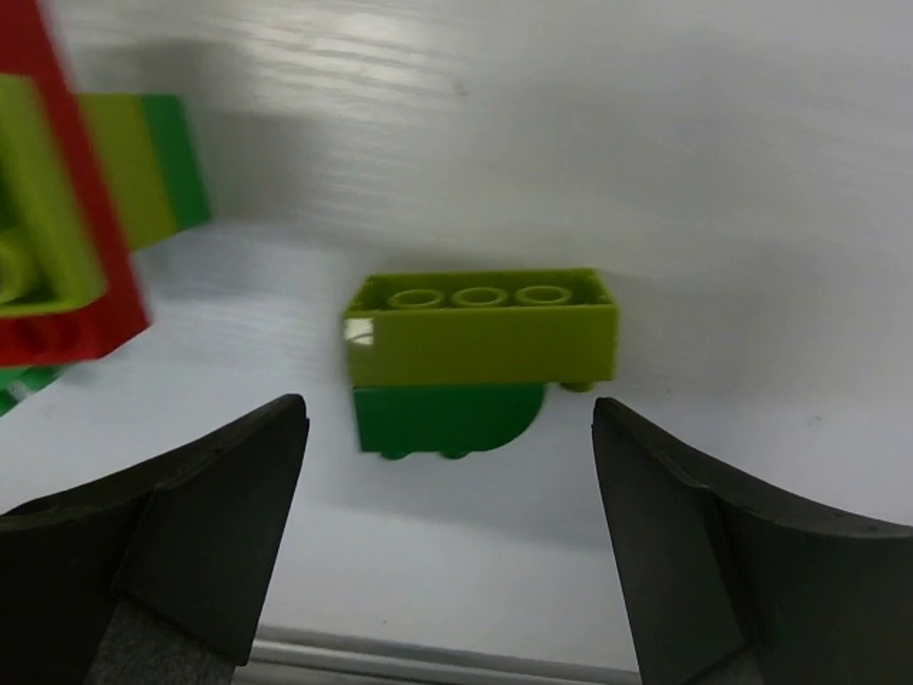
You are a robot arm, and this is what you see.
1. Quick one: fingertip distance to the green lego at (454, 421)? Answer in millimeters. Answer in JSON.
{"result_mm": 12}
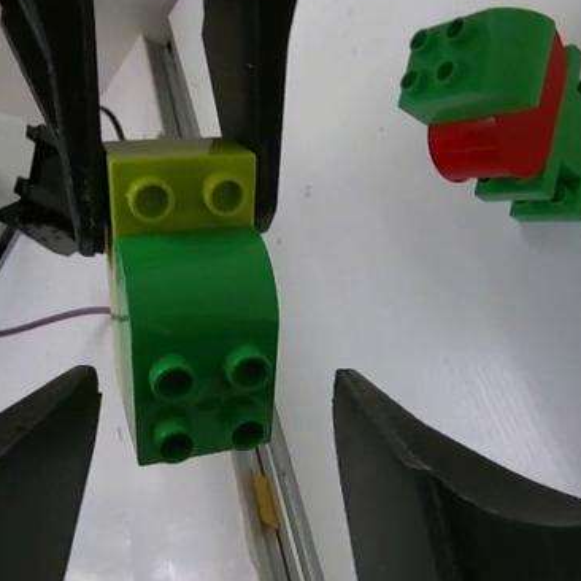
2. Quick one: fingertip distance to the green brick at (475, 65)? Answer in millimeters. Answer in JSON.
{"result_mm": 145}
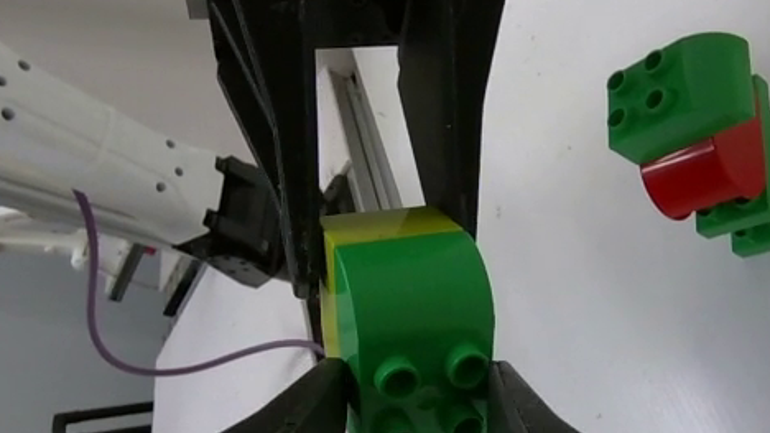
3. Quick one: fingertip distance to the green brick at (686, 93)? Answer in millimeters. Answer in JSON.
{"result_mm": 145}
